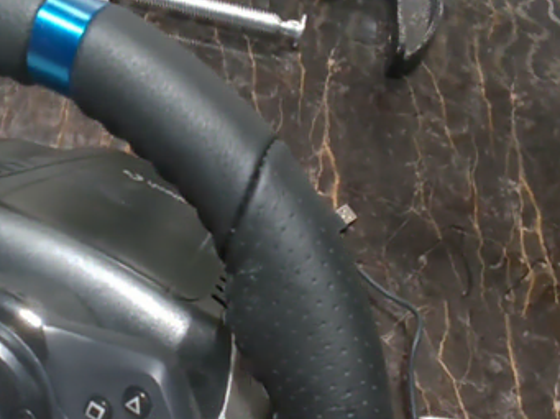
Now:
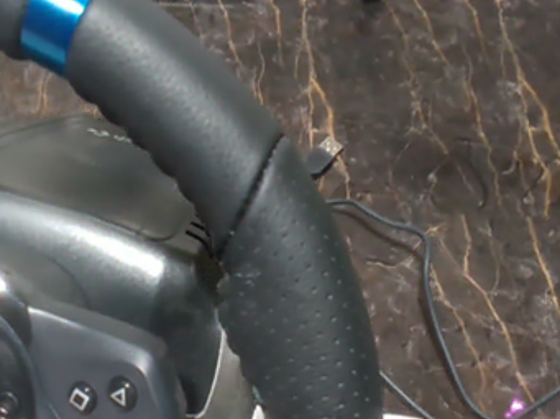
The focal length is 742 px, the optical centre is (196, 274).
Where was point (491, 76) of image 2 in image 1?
[494, 171]
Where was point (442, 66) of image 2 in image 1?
[450, 153]
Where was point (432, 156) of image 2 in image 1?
[426, 239]
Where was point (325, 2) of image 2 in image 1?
[350, 70]
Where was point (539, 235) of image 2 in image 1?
[514, 334]
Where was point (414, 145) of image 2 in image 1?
[411, 224]
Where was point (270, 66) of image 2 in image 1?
[287, 123]
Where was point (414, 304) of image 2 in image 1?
hidden
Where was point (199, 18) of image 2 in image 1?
[227, 63]
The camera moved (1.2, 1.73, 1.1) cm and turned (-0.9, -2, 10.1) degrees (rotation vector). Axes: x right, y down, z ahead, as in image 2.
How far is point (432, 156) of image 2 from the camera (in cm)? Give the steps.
Match in image 1: (426, 239)
Lens distortion: small
Corrected for the turn = (426, 239) rotated by (0.9, 2, -10.1) degrees = (444, 184)
Parallax in y = 184 − 156 = 28 px
Pixels from centre = 184 − 274 = -90 px
Depth = (focal length × move down − pixels from centre × move ahead) / parallax = (742 × 1.73 − (-90) × 1.1) / 28 = (1283.66 − (-99)) / 28 = 1382.66 / 28 = 49.4 cm
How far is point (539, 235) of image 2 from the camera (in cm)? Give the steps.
Match in image 1: (514, 334)
Lens distortion: small
Corrected for the turn = (514, 334) rotated by (0.9, 2, -10.1) degrees = (550, 263)
Parallax in y = 263 − 235 = 28 px
Pixels from centre = 263 − 274 = -11 px
Depth = (focal length × move down − pixels from centre × move ahead) / parallax = (742 × 1.73 − (-11) × 1.1) / 28 = (1283.66 − (-12.1)) / 28 = 1295.76 / 28 = 46.3 cm
